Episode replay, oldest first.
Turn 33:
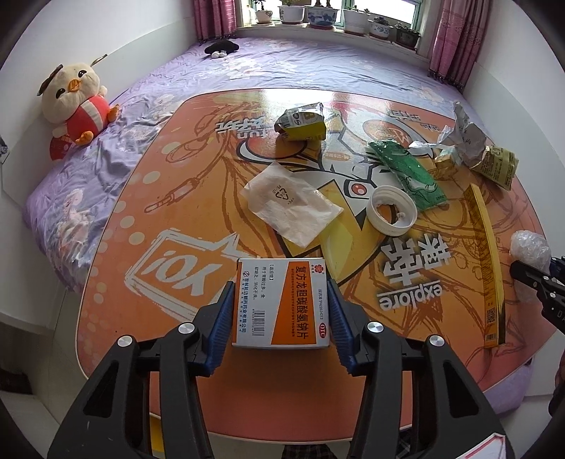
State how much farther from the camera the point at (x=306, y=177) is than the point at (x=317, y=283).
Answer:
0.063 meters
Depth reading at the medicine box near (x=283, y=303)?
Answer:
0.106 meters
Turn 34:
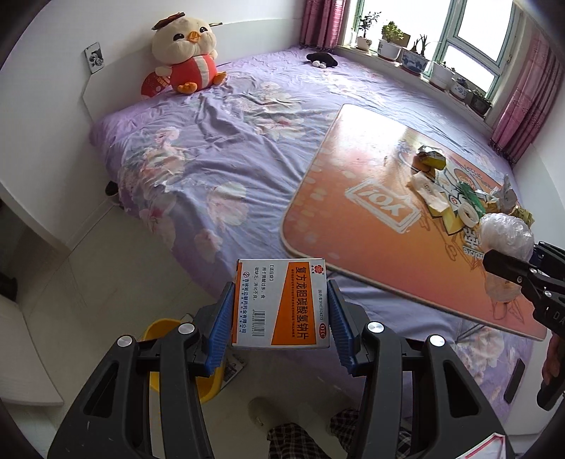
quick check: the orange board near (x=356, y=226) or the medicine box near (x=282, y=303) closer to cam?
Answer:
The medicine box
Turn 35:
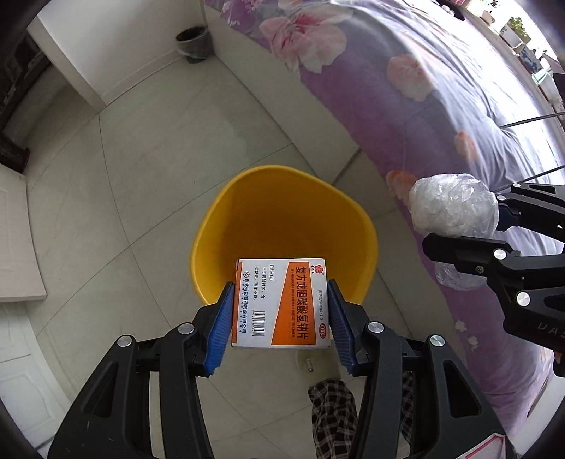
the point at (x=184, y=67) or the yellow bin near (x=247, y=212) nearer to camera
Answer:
The yellow bin near (x=247, y=212)
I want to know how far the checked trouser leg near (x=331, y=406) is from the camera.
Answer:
0.385 meters
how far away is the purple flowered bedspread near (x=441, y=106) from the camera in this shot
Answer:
0.186 meters
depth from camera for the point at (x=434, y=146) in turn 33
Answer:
0.183 meters
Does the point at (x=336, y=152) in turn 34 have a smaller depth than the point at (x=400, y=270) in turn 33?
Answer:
No
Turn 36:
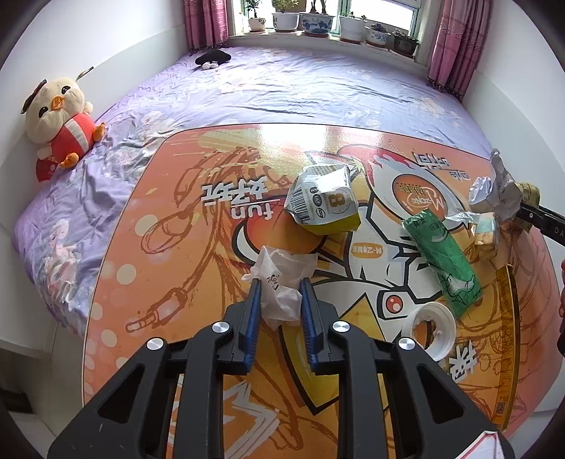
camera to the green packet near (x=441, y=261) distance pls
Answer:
0.128 meters
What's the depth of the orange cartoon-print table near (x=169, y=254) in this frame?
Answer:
0.143 meters
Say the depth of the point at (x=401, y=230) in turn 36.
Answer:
0.153 meters
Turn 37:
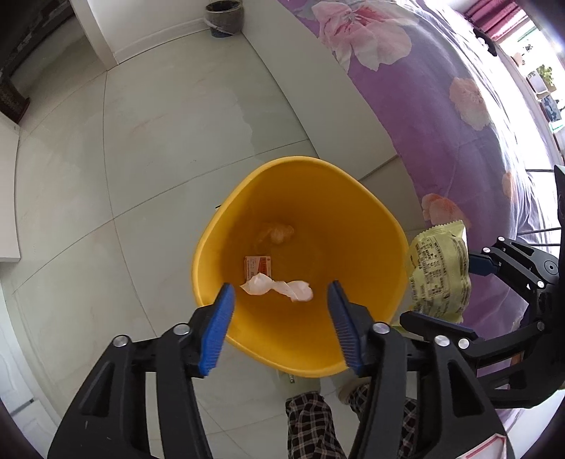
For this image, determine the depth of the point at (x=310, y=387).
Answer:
0.481 meters
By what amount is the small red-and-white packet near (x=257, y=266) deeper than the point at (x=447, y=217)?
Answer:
0.181 meters
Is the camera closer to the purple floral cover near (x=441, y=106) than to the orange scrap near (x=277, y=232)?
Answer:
Yes
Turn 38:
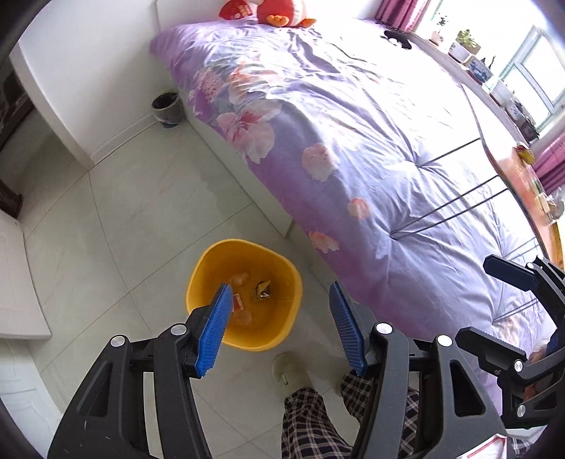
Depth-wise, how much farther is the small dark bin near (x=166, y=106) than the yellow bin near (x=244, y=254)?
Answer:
0.389 meters
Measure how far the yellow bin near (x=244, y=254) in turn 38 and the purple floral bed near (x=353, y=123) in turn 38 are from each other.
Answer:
0.414 meters
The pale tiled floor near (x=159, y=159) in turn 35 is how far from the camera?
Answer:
0.662 meters
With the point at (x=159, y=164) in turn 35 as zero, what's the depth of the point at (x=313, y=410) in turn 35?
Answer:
-0.233 meters
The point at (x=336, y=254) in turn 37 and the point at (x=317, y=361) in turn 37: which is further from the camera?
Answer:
The point at (x=336, y=254) in turn 37
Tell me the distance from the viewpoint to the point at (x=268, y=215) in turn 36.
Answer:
0.161 meters
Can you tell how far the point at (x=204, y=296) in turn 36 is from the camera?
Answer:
0.127 meters
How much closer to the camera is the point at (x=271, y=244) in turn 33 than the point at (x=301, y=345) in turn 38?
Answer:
0.588 meters
